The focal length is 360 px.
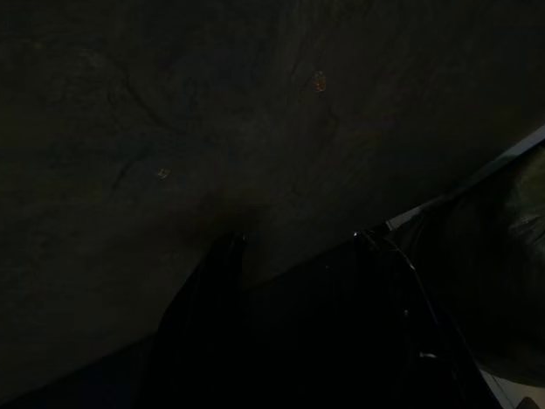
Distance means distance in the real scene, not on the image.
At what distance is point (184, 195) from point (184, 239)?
82 millimetres

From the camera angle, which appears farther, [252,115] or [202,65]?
[252,115]

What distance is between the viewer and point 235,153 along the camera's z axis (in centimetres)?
22.9

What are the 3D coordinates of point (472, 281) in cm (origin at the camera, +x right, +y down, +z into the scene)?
(41.2, 15.9, 72.5)

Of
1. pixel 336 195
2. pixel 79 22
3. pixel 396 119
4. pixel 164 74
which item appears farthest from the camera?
pixel 336 195

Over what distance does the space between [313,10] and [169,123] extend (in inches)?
3.35

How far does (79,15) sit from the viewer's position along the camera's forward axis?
11.2 centimetres

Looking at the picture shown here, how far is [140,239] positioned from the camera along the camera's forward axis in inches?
10.73

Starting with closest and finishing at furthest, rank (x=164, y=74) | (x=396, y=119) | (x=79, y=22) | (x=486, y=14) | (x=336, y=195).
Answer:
(x=79, y=22)
(x=164, y=74)
(x=486, y=14)
(x=396, y=119)
(x=336, y=195)

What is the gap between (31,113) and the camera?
0.134m

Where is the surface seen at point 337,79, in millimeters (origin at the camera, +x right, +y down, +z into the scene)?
(38, -74, 209)

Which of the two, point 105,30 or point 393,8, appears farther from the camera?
point 393,8

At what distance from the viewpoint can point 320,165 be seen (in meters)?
0.317

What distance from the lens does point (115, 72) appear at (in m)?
0.136

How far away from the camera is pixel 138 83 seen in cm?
14.5

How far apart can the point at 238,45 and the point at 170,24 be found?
0.032 metres

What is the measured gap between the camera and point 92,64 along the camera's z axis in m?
0.129

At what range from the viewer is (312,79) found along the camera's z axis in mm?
198

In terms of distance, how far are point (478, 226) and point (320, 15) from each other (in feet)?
2.355

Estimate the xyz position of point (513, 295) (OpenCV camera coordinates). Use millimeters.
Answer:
(454, 172, 663)

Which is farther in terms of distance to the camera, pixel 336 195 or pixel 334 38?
pixel 336 195

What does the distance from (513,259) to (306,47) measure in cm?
67.5
